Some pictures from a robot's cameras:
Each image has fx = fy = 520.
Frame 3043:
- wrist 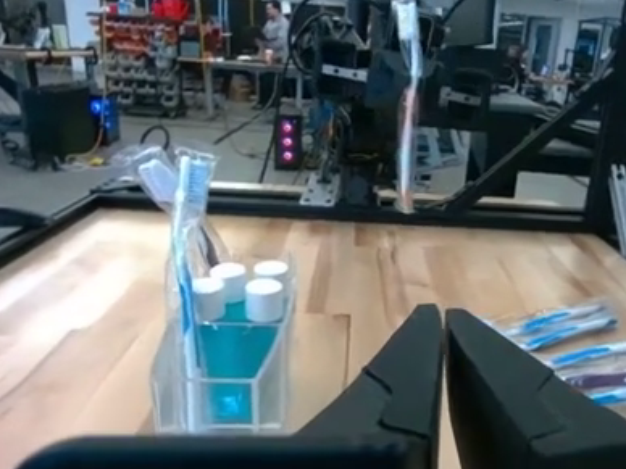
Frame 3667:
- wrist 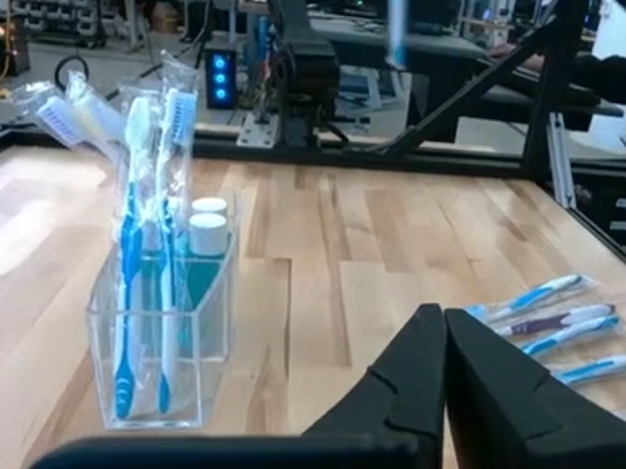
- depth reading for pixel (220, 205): 36.8 centimeters
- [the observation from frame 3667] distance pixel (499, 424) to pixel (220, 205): 31.9 centimeters
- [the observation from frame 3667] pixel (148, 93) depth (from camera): 33.0 centimeters
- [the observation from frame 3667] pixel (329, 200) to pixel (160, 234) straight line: 33.6 centimeters
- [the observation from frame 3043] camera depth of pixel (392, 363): 7.8 centimeters
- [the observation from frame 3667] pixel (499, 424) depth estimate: 6.3 centimeters
